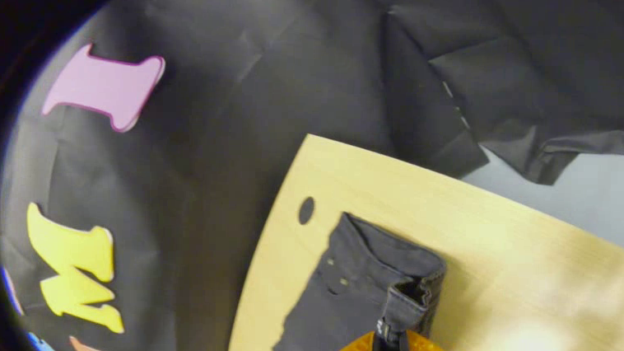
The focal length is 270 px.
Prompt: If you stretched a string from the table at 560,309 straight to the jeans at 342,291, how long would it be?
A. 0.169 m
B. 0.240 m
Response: B

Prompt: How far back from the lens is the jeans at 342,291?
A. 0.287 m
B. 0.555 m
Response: A

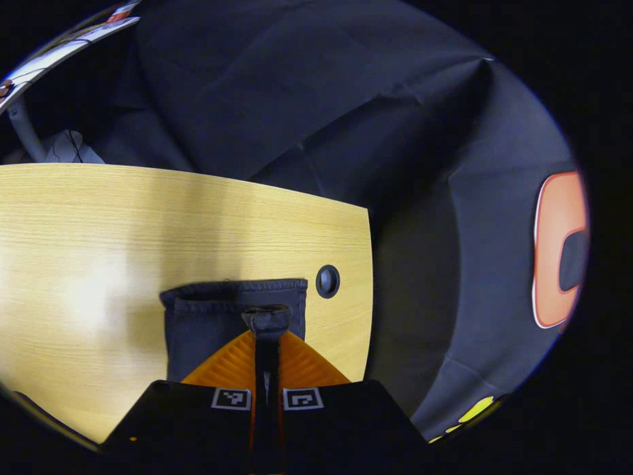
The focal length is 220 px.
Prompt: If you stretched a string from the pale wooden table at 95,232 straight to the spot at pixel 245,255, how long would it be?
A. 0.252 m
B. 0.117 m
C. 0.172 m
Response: C

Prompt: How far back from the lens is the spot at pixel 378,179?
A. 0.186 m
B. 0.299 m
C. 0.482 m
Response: C

